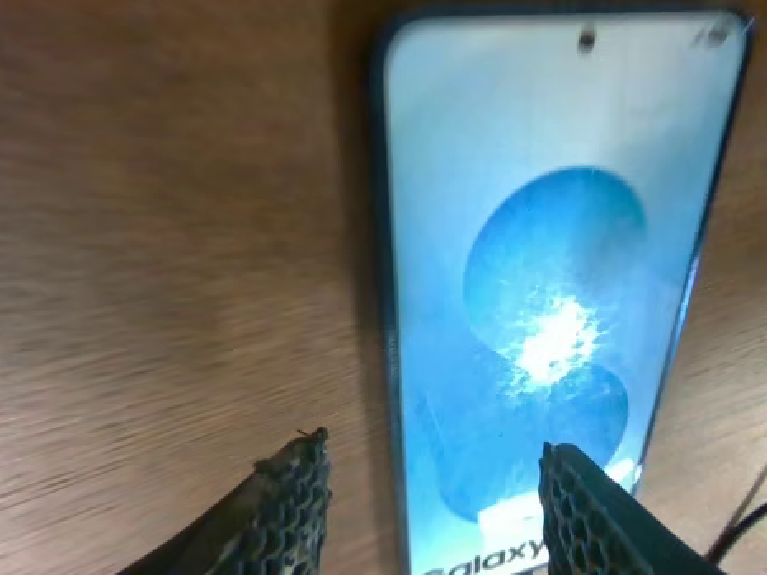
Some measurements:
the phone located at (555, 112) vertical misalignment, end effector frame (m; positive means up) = 0.057
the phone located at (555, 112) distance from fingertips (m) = 0.067
